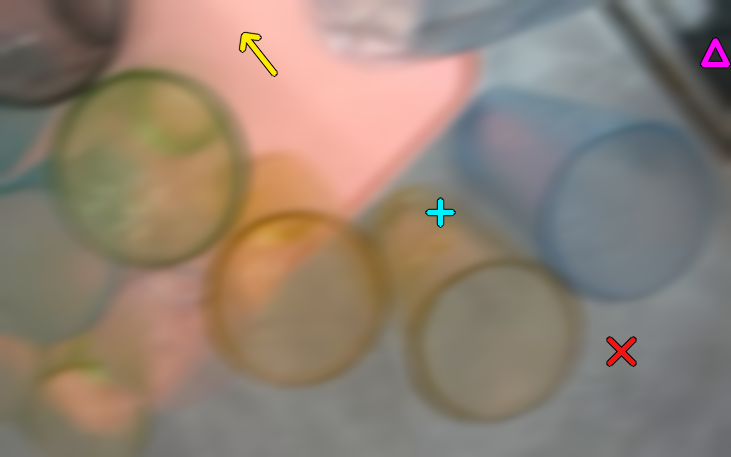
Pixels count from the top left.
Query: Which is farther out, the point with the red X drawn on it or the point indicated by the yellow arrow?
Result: The point with the red X drawn on it is more distant.
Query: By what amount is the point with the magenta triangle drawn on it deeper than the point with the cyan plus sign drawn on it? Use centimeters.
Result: Around 6 cm, I think.
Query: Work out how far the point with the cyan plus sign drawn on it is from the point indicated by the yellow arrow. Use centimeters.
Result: I'd say 16 cm.
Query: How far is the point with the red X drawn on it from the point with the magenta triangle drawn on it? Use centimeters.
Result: My estimate is 22 cm.
